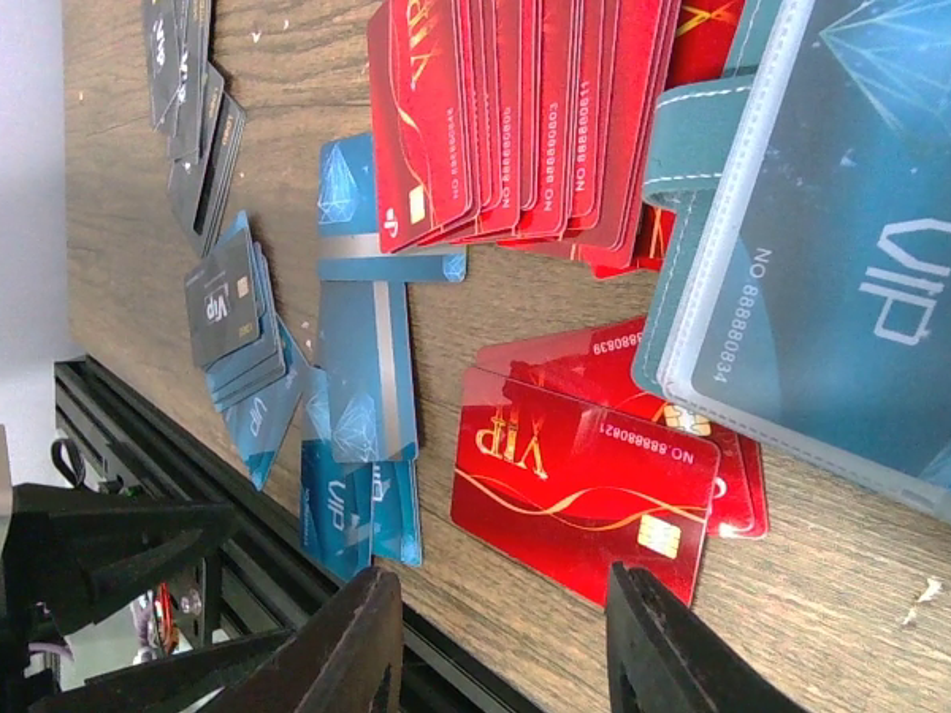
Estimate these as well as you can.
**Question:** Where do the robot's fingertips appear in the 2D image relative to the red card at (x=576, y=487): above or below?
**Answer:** Below.

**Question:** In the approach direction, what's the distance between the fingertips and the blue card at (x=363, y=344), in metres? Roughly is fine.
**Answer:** 0.15 metres.

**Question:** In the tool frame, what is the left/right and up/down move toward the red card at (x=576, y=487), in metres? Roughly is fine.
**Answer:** 0.02 metres to the right, 0.03 metres down.

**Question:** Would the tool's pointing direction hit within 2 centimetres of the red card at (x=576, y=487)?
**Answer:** No.

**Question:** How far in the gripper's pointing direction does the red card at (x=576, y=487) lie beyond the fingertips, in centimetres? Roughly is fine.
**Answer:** 7 centimetres.

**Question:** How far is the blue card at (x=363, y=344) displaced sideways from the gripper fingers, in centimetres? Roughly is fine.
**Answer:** 5 centimetres to the left.

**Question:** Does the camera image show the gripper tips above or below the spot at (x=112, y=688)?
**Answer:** Above.

